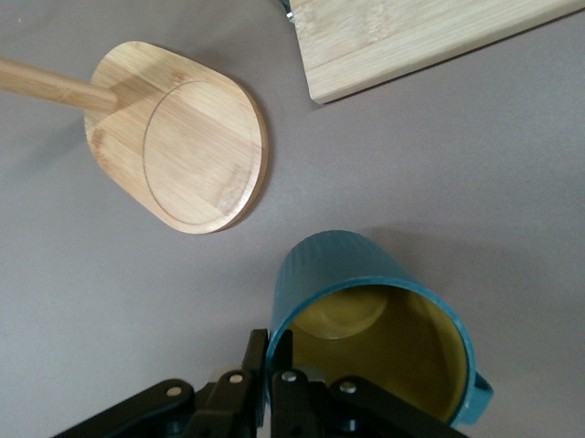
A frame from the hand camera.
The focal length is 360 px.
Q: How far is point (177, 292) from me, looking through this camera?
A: 32.8 cm
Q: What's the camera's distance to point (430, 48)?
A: 21.3 cm
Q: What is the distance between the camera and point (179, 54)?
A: 31.0 cm
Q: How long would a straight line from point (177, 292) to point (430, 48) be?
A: 28.1 cm
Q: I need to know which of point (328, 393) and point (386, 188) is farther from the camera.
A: point (386, 188)
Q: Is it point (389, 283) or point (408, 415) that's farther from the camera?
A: point (389, 283)
